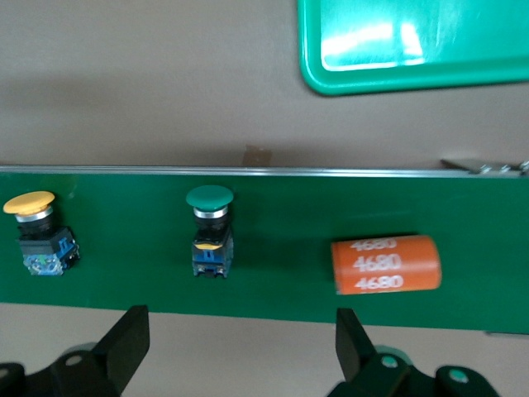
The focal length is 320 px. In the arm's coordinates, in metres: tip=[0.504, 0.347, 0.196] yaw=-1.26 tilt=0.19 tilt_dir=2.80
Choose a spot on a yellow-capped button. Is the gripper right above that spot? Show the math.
Yellow-capped button: at (26, 204)
Going straight down, the gripper lands at: (270, 227)
Gap right in the picture ~ -0.211 m
Gap up in the picture ~ 0.025 m
Picture right, in the arm's axes = (cos(yaw), sin(yaw)) = (cos(-1.26), sin(-1.26)) = (0.306, -0.952)
Picture up, in the arm's axes = (-sin(yaw), cos(yaw)) = (0.952, 0.306)
Move = gap right * picture right + gap up * picture up = -0.211 * (0.306, -0.952) + 0.025 * (0.952, 0.306) = (-0.041, 0.209) m
Goal = tip + move = (0.504, 0.347) + (-0.041, 0.209) = (0.463, 0.556) m
Length of the move = sqrt((-0.041)**2 + 0.209**2) = 0.213 m
Lined up (within 0.02 m)? 0.213 >= 0.02, so no
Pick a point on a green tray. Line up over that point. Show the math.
Green tray: at (360, 45)
Going straight down, the gripper lands at: (270, 227)
Gap right in the picture ~ 0.081 m
Gap up in the picture ~ 0.161 m
Picture right, in the arm's axes = (cos(yaw), sin(yaw)) = (cos(-1.26), sin(-1.26)) = (0.306, -0.952)
Picture up, in the arm's axes = (-sin(yaw), cos(yaw)) = (0.952, 0.306)
Move = gap right * picture right + gap up * picture up = 0.081 * (0.306, -0.952) + 0.161 * (0.952, 0.306) = (0.178, -0.028) m
Goal = tip + move = (0.504, 0.347) + (0.178, -0.028) = (0.682, 0.319) m
Length of the move = sqrt(0.178**2 + (-0.028)**2) = 0.180 m
Lined up already (within 0.02 m)? 0.180 >= 0.02, so no
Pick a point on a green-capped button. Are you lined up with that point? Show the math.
Green-capped button: at (210, 198)
Going straight down, the gripper lands at: (270, 227)
Gap right in the picture ~ -0.048 m
Gap up in the picture ~ 0.031 m
Picture right, in the arm's axes = (cos(yaw), sin(yaw)) = (cos(-1.26), sin(-1.26)) = (0.306, -0.952)
Picture up, in the arm's axes = (-sin(yaw), cos(yaw)) = (0.952, 0.306)
Move = gap right * picture right + gap up * picture up = -0.048 * (0.306, -0.952) + 0.031 * (0.952, 0.306) = (0.015, 0.055) m
Goal = tip + move = (0.504, 0.347) + (0.015, 0.055) = (0.519, 0.402) m
Length of the move = sqrt(0.015**2 + 0.055**2) = 0.057 m
Lined up (within 0.02 m)? 0.057 >= 0.02, so no
